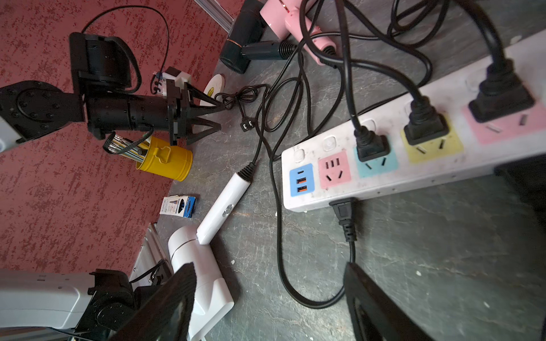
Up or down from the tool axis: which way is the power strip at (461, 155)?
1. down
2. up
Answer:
2
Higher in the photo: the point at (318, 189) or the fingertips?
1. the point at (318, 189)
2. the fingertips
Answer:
1
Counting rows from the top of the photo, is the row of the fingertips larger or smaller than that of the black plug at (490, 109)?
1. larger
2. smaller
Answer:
1
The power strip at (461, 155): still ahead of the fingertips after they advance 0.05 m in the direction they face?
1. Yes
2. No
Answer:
1
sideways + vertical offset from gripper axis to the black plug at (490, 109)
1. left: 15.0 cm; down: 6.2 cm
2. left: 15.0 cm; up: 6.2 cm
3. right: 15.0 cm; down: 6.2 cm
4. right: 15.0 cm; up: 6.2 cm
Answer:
4
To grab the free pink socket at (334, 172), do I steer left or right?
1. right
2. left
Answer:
1
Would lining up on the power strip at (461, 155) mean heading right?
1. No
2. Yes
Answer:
2
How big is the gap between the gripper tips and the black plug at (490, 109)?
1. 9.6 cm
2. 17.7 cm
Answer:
2
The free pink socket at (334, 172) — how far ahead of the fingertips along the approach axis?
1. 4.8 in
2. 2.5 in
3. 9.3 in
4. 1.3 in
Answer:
1
